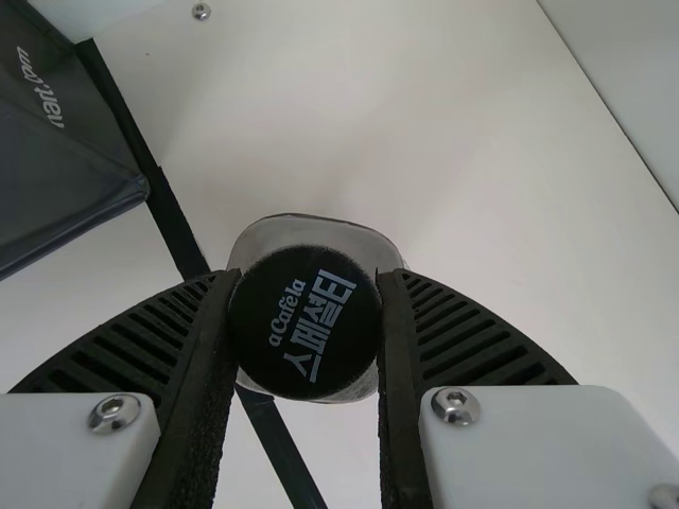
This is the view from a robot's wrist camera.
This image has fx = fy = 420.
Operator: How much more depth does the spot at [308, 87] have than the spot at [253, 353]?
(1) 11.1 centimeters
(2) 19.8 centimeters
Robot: 2
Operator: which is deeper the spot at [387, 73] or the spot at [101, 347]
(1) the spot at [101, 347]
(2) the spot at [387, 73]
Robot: 2
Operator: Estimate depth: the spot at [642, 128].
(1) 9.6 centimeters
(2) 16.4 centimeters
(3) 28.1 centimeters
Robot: 3
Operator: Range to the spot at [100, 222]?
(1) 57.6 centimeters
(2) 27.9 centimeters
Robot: 2
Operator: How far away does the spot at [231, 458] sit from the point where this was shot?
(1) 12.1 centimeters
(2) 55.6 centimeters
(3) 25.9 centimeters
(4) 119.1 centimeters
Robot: 3
